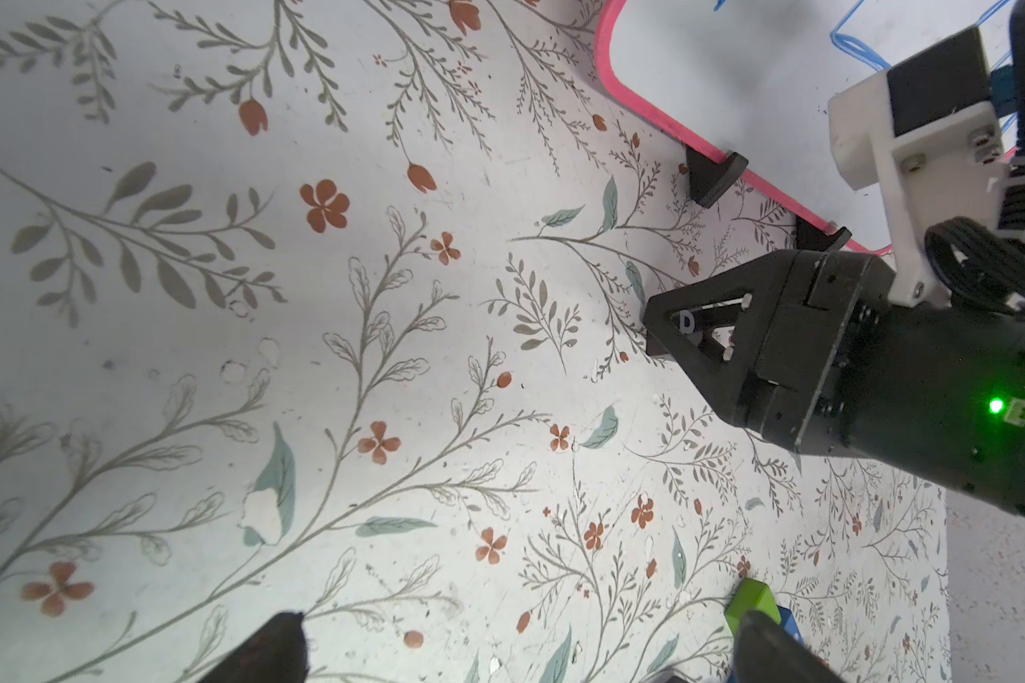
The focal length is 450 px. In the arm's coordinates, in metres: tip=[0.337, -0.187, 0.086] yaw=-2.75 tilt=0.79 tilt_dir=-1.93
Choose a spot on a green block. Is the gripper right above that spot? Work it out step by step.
Green block: pixel (757, 592)
Where the gripper would land: (405, 540)
Offset right in the image ≈ 0.218 m
Offset up in the image ≈ -0.060 m
Image right, in the arm's axes = (cos(yaw), sin(yaw)) = (cos(-2.75), sin(-2.75)) = (-0.924, -0.382)
Image up, in the arm's axes = (-sin(yaw), cos(yaw)) = (0.382, -0.924)
Move = offset right × image right + offset up × image up = 0.218 × (-0.924, -0.382) + (-0.060) × (0.382, -0.924) = (-0.224, -0.028) m
Goal = tip + move = (0.337, -0.187) + (-0.224, -0.028) = (0.113, -0.215) m
Distance to move = √((-0.224)² + (-0.028)²) = 0.226 m
Lined up (within 0.02 m)? 0.226 ≥ 0.02, so no
